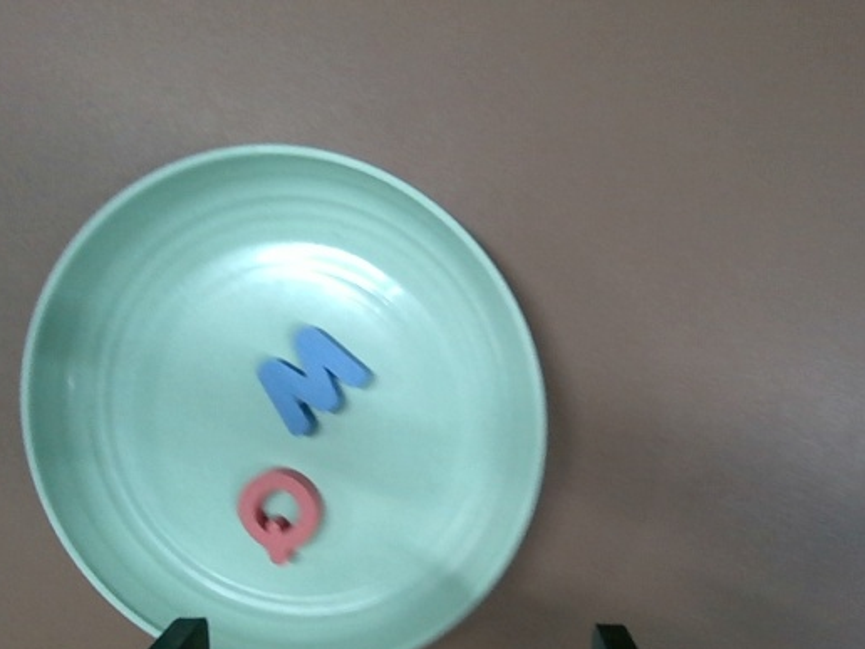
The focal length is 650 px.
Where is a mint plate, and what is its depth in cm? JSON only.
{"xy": [138, 302], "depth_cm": 25.4}
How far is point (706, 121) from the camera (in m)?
0.234
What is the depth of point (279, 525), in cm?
26.3
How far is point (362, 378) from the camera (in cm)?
25.2
